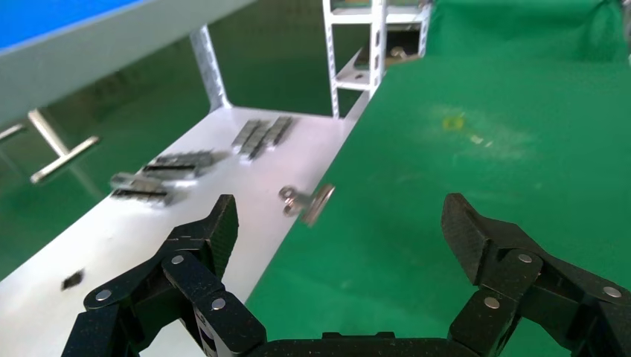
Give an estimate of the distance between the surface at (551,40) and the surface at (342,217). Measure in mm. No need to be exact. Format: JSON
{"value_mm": 1148}

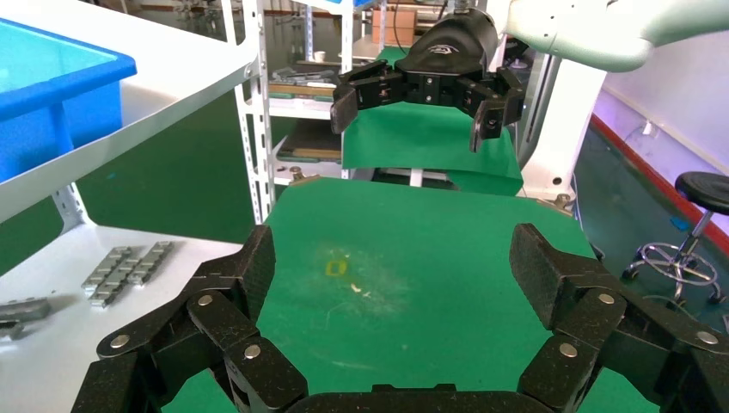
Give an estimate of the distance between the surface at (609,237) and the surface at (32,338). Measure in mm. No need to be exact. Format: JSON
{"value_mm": 2473}

